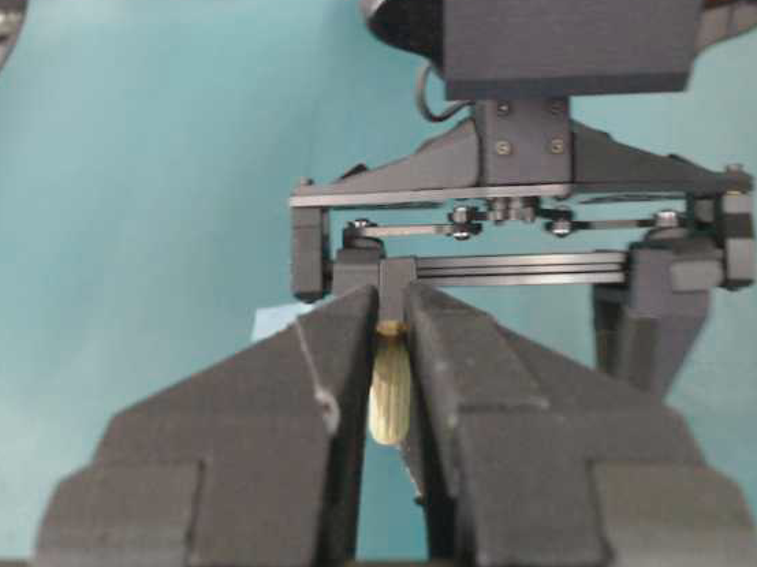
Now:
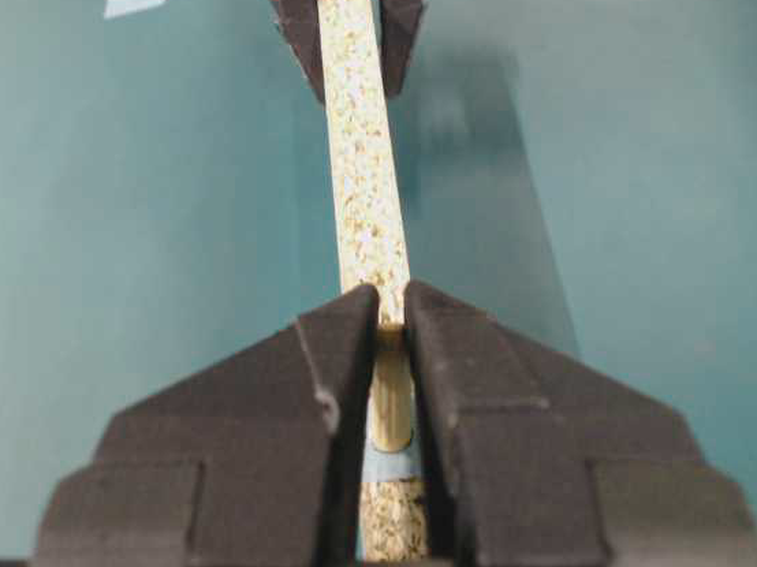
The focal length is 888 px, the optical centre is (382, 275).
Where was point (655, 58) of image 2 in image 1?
out of view
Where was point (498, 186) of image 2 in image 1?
out of view
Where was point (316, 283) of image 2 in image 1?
out of view
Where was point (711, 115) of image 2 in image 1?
out of view
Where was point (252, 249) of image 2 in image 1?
out of view
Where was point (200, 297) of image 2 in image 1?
out of view
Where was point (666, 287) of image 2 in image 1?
out of view
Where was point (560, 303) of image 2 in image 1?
out of view
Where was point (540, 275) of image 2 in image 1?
out of view
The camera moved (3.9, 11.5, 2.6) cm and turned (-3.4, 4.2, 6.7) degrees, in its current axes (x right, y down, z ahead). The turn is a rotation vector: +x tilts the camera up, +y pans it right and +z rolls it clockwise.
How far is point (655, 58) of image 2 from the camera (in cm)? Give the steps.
Match in image 1: out of view, so can't triangulate
Estimated depth: about 30.9 cm
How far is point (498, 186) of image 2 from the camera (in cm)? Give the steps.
Match in image 1: out of view, so can't triangulate
Estimated depth: about 28.8 cm
